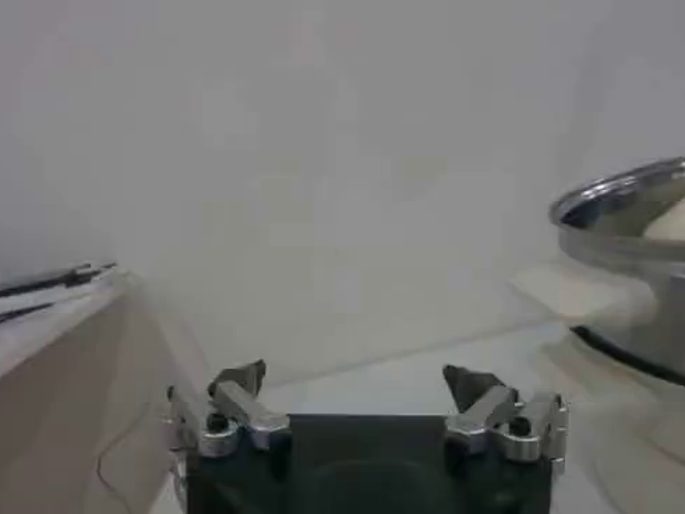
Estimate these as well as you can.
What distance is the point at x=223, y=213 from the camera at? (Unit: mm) Around 614 mm
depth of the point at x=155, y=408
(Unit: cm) Around 67 cm
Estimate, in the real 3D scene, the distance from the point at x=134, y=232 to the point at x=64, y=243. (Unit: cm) Around 10 cm
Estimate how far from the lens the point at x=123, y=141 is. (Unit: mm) Around 591 mm
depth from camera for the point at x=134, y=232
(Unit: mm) Around 618 mm
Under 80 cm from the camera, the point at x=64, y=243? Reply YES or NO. YES
